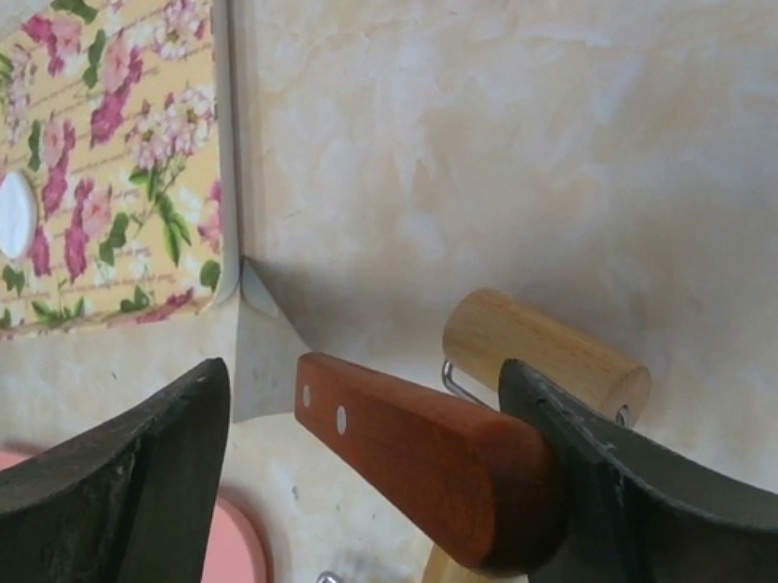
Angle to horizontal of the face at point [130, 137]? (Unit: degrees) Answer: 1
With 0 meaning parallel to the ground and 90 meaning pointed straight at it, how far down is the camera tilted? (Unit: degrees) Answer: 55
